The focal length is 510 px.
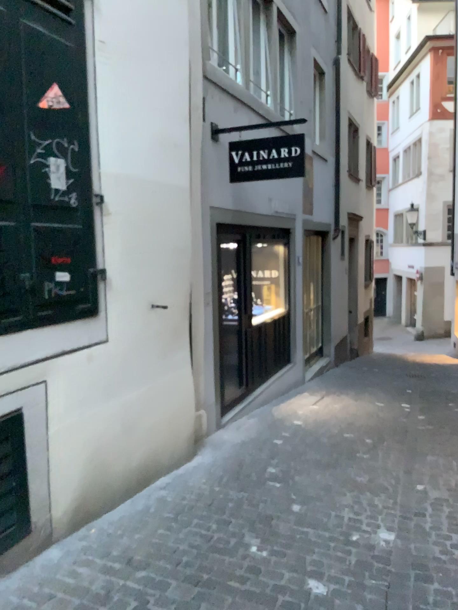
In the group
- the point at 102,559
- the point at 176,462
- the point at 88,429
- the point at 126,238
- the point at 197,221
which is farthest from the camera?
the point at 197,221

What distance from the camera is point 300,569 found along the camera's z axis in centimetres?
258

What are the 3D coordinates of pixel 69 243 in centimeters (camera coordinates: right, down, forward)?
(-83, -29, 270)

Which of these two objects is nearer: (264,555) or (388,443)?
(264,555)

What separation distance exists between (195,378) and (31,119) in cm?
289

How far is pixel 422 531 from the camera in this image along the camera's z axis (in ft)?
10.2

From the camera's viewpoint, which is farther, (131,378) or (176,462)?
(176,462)

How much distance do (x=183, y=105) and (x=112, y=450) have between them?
8.15ft

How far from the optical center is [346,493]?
11.9 feet

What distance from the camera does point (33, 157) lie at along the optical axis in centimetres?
244

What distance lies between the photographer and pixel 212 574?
8.14 ft

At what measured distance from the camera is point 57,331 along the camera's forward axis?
8.66ft

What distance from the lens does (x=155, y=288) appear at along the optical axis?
352 centimetres

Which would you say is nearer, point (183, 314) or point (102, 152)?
point (102, 152)

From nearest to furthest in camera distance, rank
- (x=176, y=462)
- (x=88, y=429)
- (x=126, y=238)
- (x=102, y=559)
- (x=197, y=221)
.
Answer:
1. (x=102, y=559)
2. (x=88, y=429)
3. (x=126, y=238)
4. (x=176, y=462)
5. (x=197, y=221)

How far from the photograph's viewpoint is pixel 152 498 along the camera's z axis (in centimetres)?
335

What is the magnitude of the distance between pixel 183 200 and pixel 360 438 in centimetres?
285

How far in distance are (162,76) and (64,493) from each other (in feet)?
8.77

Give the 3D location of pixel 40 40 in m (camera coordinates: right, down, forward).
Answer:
(-0.90, -1.23, 2.46)

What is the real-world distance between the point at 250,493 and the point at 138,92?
8.94 ft

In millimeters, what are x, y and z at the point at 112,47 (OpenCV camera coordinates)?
(-672, -1454, 2982)

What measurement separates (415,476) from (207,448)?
1.71 metres

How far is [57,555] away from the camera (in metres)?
2.56
